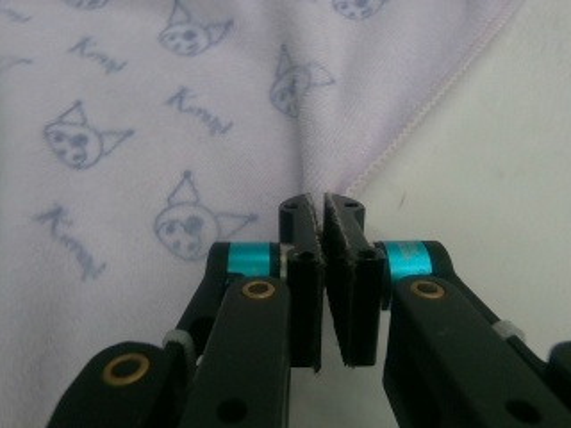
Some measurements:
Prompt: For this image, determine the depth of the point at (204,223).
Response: 12.3 centimetres

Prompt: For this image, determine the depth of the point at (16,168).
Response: 14.1 centimetres

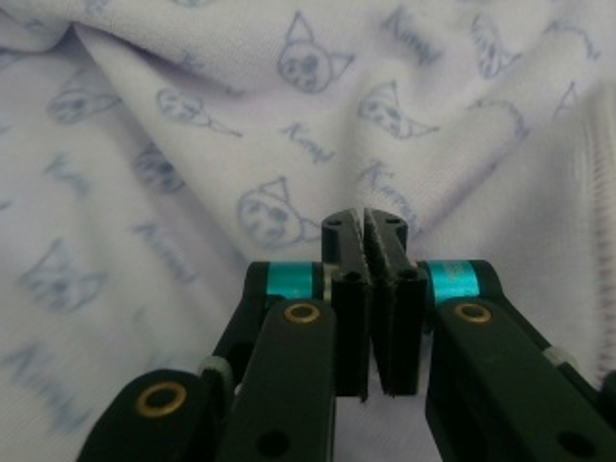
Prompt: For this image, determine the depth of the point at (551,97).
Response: 16.1 centimetres

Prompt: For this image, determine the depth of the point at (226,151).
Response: 15.7 centimetres

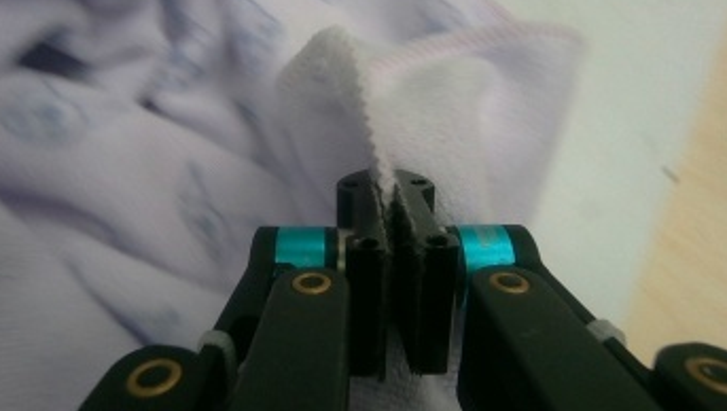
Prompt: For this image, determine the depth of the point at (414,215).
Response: 8.8 centimetres

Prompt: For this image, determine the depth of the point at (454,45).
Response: 15.9 centimetres

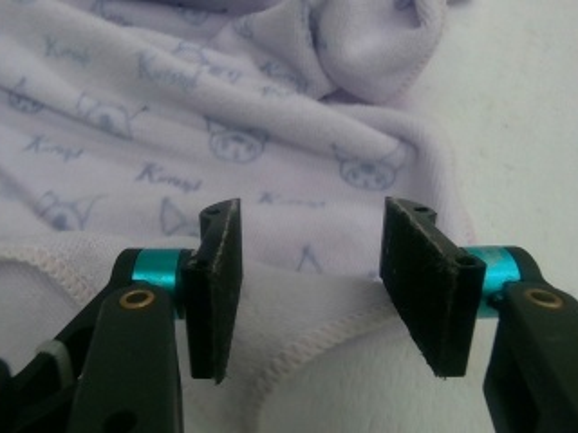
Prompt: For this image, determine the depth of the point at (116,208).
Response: 14.0 centimetres

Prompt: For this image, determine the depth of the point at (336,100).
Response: 17.4 centimetres

